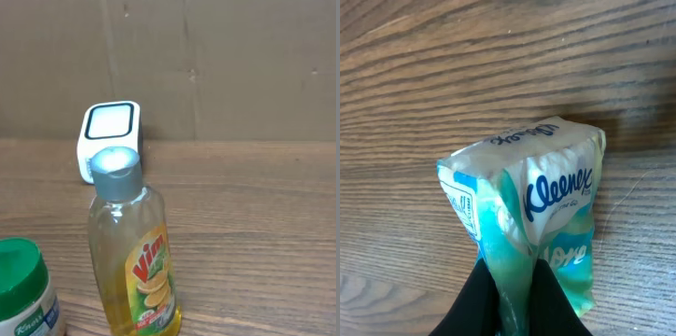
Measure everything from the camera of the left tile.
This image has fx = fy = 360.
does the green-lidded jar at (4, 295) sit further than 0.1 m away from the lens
Yes
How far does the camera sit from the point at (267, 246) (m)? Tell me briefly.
Close to 0.37 m.
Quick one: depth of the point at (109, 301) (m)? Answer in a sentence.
I'd say 0.25 m.
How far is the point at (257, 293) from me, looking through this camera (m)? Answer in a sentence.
The depth is 0.32 m.
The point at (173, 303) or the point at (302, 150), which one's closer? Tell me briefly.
Should be the point at (173, 303).
